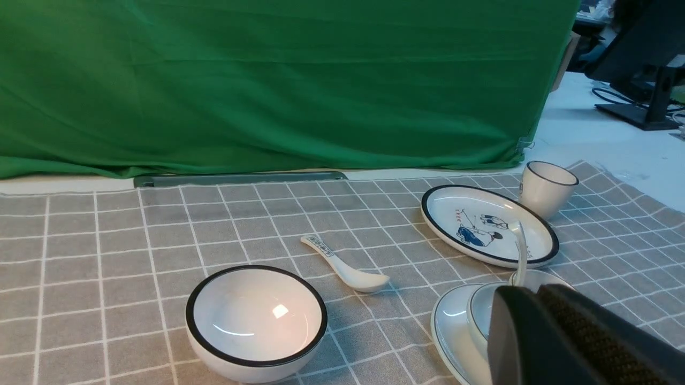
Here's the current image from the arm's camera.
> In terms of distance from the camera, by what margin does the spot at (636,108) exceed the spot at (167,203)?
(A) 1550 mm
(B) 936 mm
(B)
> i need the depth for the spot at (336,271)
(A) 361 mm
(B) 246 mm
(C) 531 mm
(C)
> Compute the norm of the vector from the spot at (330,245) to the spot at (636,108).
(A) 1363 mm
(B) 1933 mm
(A)
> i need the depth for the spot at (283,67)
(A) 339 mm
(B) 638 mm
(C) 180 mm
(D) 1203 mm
(B)
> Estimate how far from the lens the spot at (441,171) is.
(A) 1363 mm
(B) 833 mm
(B)
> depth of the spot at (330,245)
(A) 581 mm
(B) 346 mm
(A)
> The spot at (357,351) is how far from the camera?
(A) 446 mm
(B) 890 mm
(A)
